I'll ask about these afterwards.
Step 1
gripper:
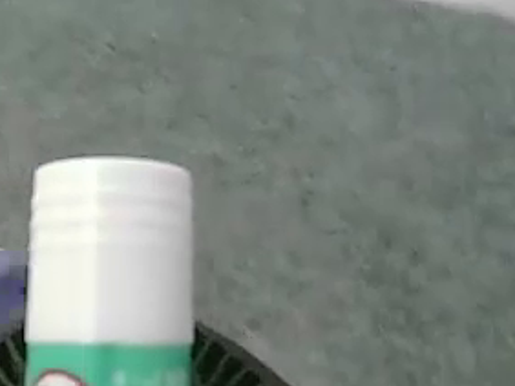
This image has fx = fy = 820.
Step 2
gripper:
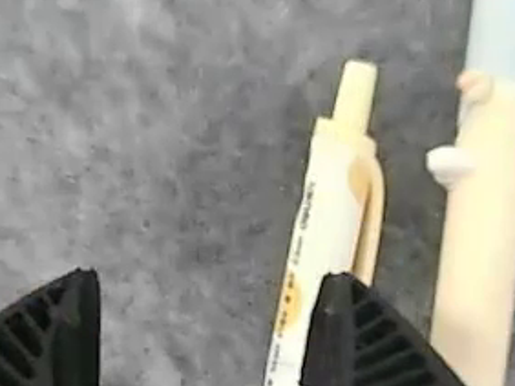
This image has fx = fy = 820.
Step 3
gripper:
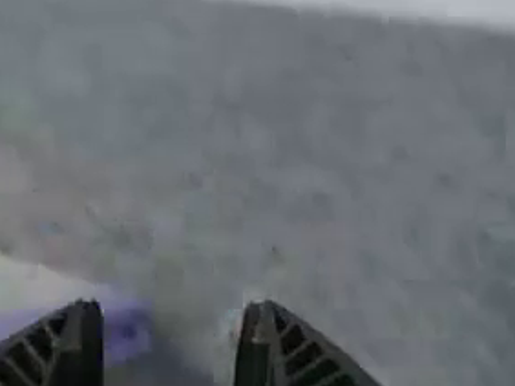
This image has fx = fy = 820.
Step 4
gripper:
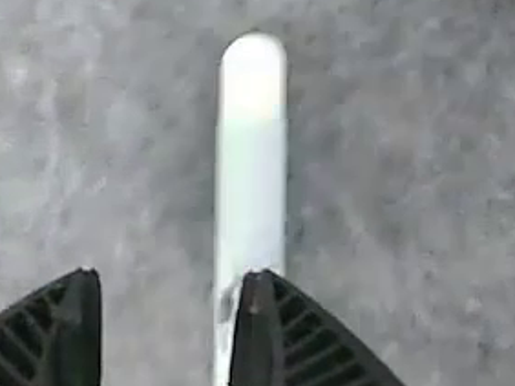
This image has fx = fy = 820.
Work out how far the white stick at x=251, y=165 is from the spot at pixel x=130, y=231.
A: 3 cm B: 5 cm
A

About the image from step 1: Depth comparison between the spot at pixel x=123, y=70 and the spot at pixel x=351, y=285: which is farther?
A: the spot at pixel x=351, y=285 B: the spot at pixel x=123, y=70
B

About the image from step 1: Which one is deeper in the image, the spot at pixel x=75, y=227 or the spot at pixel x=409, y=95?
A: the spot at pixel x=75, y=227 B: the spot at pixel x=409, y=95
B

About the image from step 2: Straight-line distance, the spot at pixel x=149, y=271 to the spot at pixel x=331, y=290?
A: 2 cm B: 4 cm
B

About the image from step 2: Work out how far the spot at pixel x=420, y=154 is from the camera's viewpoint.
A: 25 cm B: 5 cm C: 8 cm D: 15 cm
D

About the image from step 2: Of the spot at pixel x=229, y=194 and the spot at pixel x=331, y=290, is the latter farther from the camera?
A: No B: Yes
A

